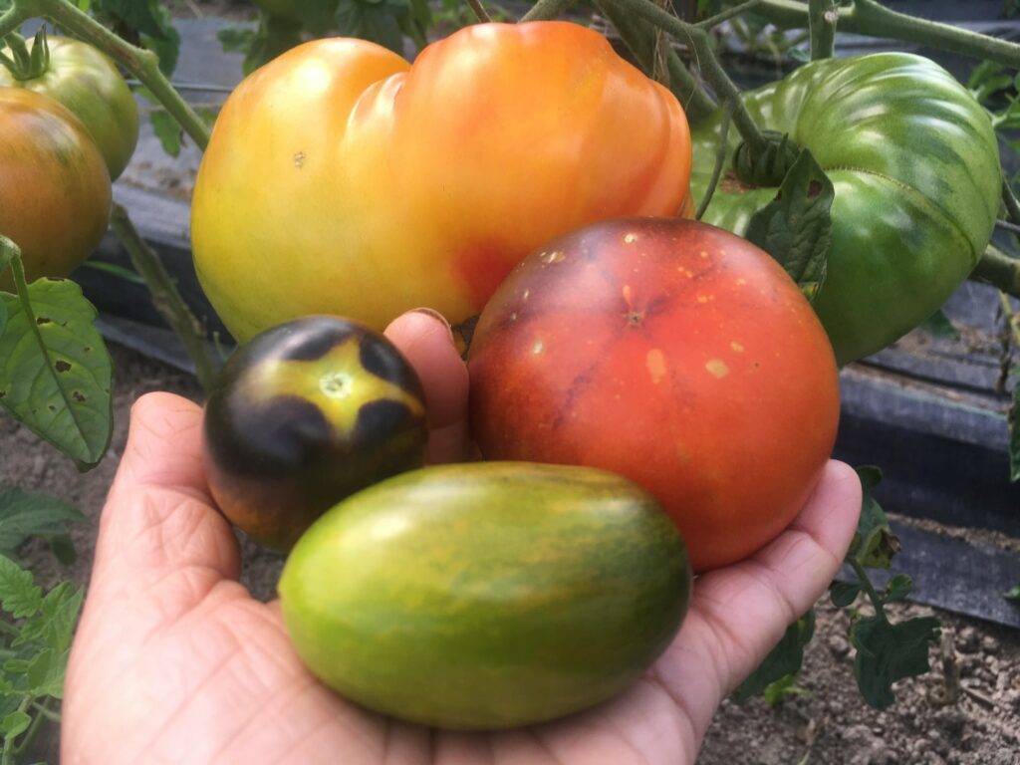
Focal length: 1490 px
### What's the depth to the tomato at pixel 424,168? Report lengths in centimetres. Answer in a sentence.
Seen from the camera, the tomato at pixel 424,168 lies at a depth of 32.6 centimeters.

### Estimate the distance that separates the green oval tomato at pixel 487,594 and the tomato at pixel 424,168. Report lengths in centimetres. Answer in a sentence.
The green oval tomato at pixel 487,594 and the tomato at pixel 424,168 sit about 10.9 centimeters from each other.

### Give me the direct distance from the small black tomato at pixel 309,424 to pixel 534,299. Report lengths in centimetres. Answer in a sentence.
The small black tomato at pixel 309,424 and pixel 534,299 sit about 5.6 centimeters from each other.

